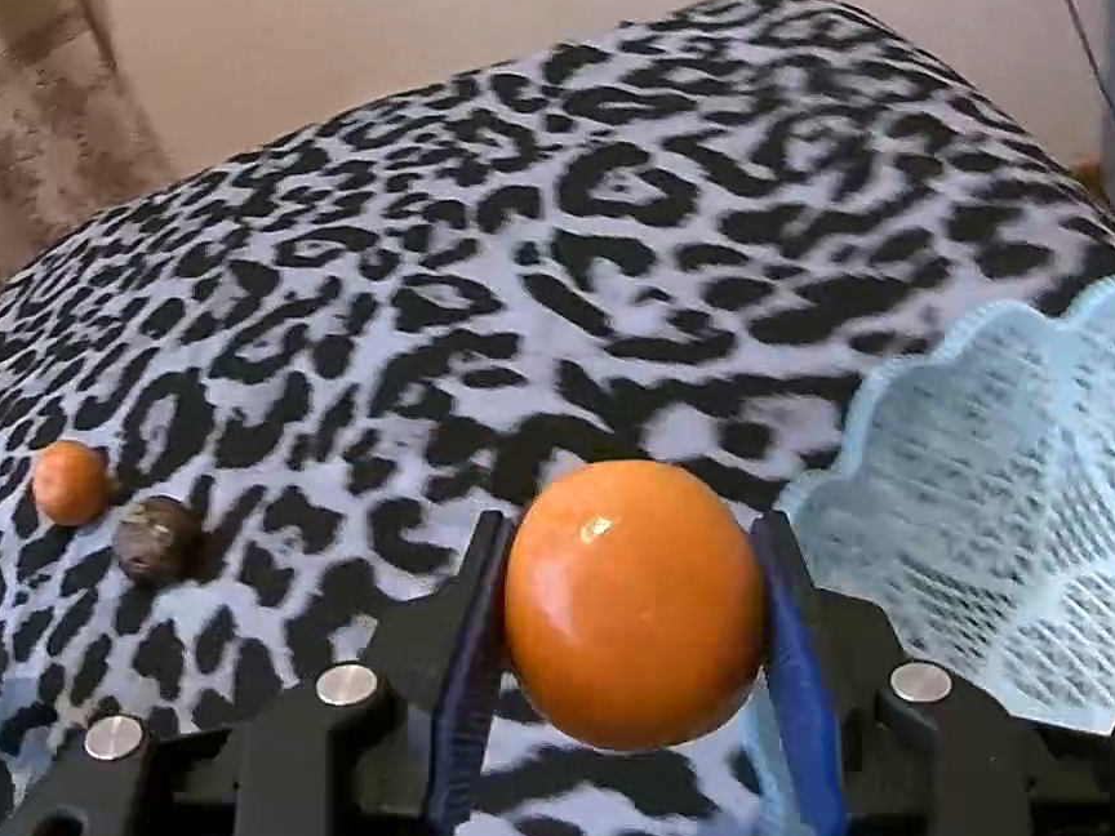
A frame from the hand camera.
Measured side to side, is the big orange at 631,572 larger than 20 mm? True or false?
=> True
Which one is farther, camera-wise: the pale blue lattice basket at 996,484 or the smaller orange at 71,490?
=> The smaller orange
